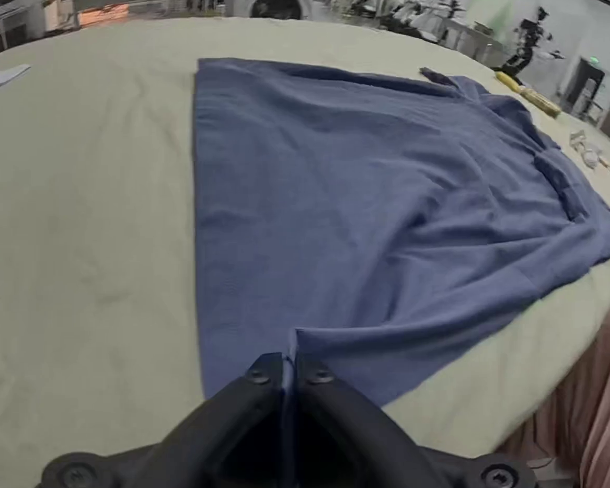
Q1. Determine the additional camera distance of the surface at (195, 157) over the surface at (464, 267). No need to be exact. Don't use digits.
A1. fifty-two millimetres

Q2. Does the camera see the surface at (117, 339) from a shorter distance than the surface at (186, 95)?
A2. yes

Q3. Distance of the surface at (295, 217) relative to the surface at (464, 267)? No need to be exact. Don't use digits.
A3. one hundred fifteen millimetres

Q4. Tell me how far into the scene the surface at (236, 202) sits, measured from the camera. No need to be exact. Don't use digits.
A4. one hundred ninety-five millimetres

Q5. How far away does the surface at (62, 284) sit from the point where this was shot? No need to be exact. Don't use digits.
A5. one hundred twenty-seven millimetres

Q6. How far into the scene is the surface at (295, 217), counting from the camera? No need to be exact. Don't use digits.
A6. one hundred ninety-nine millimetres

